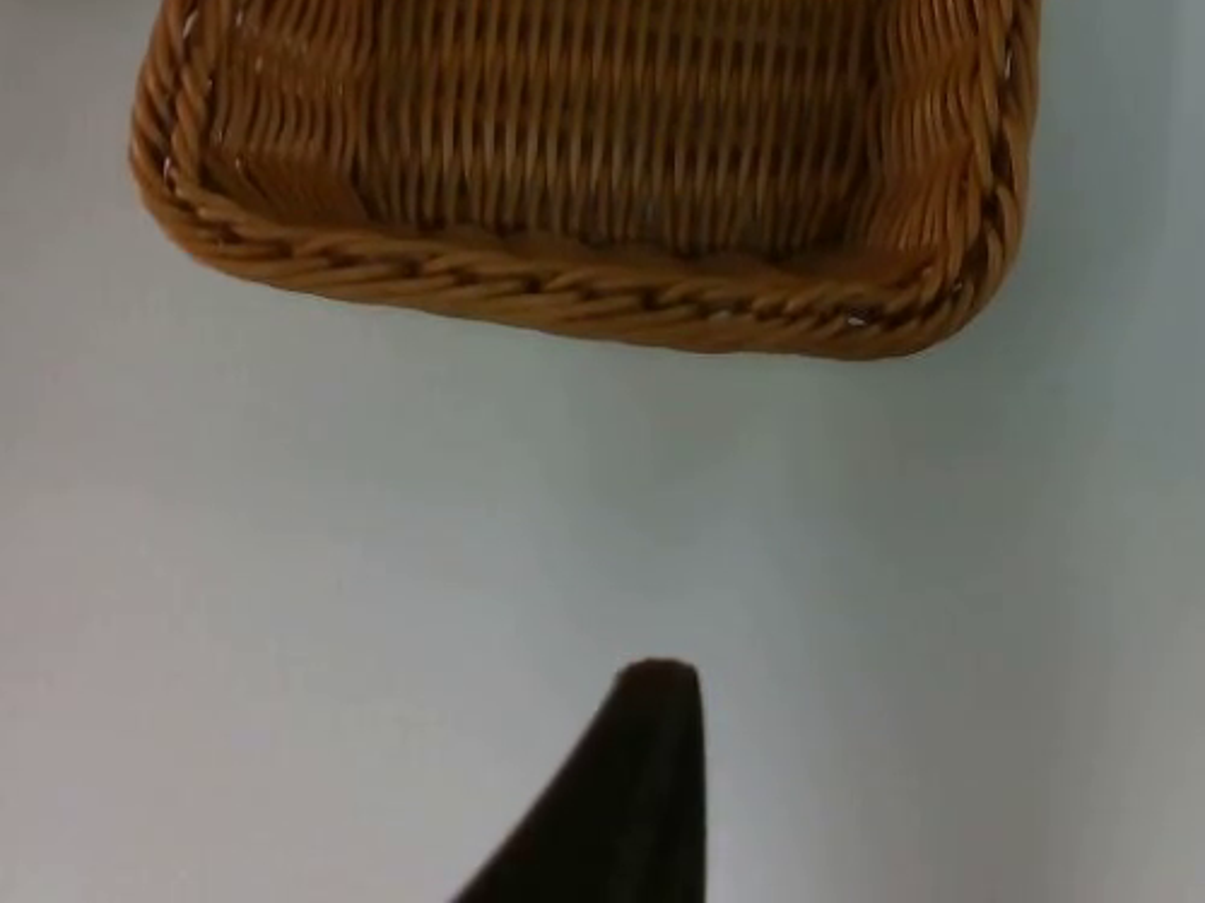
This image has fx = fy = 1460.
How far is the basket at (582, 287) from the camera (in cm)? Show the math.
Physical size ≈ 19.9 cm
Opposite edges: (156, 15), (1040, 58)
Size in the image = √((1040 - 156)² + (58 - 15)²) = 885 px
Depth = focal length × physical size / size in the image = 1460 × 19.9 / 885 = 32.8 cm
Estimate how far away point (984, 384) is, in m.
0.38
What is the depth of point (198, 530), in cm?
37.1
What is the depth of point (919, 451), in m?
0.37
